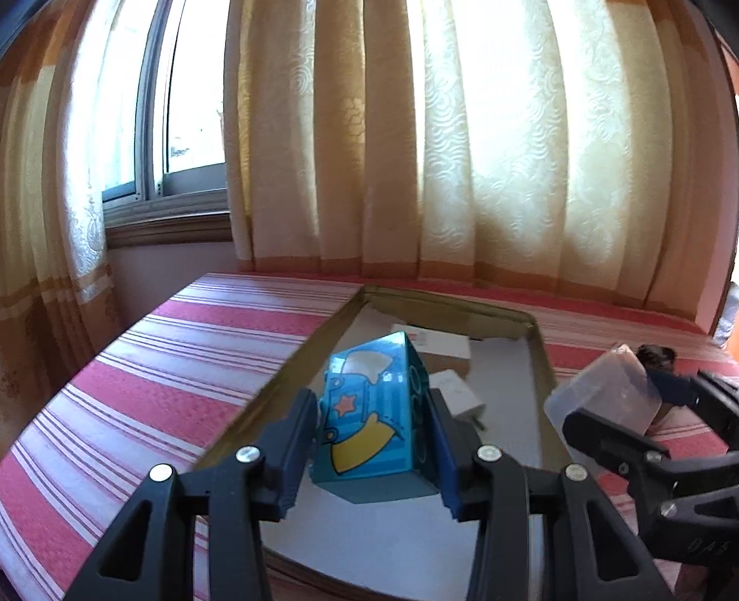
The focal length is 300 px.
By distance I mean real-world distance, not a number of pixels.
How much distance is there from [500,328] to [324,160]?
334mm

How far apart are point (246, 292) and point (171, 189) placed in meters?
0.473

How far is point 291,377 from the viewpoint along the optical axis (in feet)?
0.697

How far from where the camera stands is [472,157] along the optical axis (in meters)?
0.431

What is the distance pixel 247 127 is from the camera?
16.47 inches

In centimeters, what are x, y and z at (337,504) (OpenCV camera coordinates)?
(-1.9, 12.0, 14.8)

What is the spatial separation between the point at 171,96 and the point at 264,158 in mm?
502

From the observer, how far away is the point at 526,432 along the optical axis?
0.657 feet

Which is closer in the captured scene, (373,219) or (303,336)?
(303,336)

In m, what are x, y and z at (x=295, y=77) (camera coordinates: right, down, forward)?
(-0.107, -0.332, 0.348)

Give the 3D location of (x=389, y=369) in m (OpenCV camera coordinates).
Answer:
(0.008, 0.027, 0.115)

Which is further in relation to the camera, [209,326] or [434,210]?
[434,210]

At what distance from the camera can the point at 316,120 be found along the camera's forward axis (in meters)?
0.381

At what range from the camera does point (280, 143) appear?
404mm

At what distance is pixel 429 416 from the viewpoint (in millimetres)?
98

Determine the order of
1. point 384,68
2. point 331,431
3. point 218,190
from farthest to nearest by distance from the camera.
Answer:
point 218,190 > point 384,68 > point 331,431

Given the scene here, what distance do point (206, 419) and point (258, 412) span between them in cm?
7.8

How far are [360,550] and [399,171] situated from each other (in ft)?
1.438

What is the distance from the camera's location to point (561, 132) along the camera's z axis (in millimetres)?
338

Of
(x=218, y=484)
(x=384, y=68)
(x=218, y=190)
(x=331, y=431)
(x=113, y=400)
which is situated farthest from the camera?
(x=218, y=190)

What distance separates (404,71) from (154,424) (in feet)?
1.666

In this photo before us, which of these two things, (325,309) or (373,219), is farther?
(373,219)

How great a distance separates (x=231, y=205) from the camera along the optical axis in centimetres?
47.0
